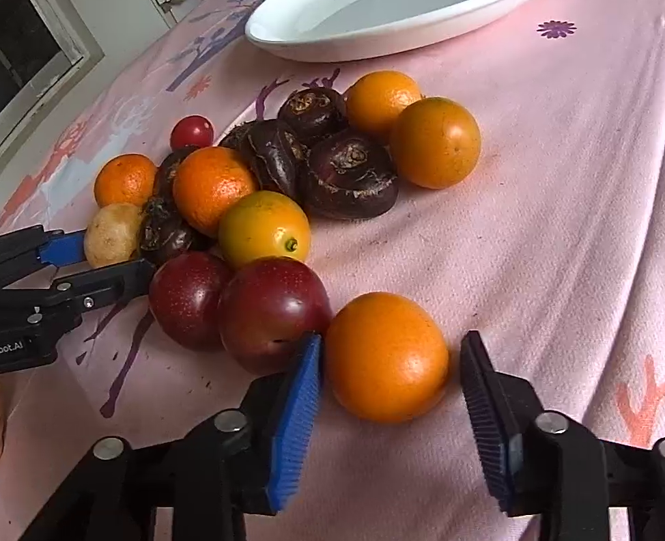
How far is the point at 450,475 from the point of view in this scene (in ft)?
0.35

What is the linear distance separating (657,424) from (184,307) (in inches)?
6.27

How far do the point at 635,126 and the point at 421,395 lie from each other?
0.15 m

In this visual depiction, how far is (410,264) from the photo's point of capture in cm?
15.4

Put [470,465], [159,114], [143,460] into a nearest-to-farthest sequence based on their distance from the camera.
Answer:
[143,460] < [470,465] < [159,114]

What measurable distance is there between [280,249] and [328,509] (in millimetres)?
91

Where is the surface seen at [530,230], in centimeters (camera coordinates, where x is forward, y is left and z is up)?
(14.0, -7.2, 1.4)

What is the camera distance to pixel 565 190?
5.59 inches

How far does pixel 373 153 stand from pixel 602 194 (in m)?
0.10

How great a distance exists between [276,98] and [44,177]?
0.33m

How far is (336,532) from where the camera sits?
0.355 feet

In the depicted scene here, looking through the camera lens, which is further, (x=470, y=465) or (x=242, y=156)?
(x=242, y=156)

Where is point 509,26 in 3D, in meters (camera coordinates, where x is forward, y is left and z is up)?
(0.220, -0.110, 0.157)

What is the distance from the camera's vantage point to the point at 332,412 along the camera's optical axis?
0.13 meters

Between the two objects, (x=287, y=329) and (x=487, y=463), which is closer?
(x=487, y=463)

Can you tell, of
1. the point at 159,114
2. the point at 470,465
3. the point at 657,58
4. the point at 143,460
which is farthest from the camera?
the point at 159,114

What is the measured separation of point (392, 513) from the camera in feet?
0.35

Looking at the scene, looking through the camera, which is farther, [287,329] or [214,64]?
[214,64]

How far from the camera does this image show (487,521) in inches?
3.69

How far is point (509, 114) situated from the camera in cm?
17.7

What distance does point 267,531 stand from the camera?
11.5cm

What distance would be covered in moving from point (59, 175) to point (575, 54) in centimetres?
47.8

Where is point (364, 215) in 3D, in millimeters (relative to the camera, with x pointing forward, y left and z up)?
(170, -13, 22)
